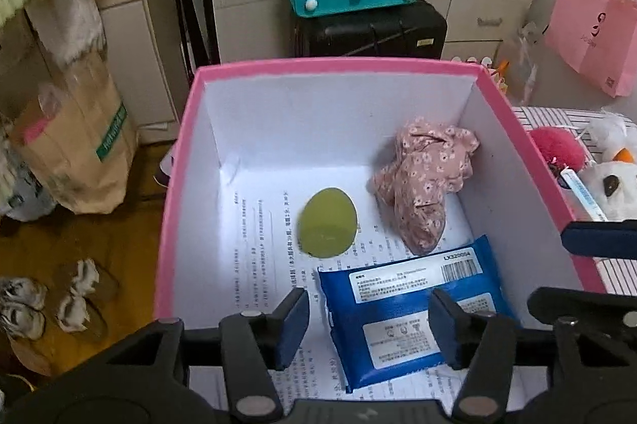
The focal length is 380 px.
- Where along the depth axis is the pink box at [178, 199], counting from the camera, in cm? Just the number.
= 17.0
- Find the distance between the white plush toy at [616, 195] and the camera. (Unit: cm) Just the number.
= 27.7
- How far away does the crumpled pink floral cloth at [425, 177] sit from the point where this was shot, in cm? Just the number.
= 23.1
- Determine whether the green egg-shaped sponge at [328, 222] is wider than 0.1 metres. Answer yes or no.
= No.
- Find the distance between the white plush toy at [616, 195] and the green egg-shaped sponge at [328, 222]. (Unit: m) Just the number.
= 0.246
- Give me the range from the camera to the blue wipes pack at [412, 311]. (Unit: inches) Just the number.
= 9.4
